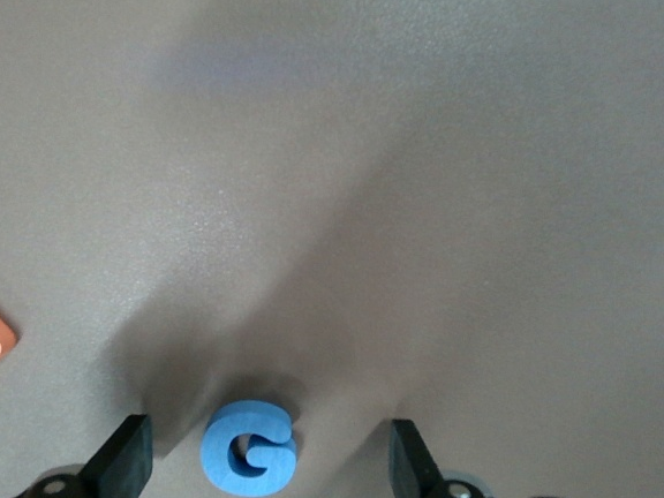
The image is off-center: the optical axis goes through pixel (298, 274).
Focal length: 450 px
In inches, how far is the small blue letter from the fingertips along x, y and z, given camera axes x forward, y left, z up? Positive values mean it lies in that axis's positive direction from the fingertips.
(-0.7, 0.0, -0.1)
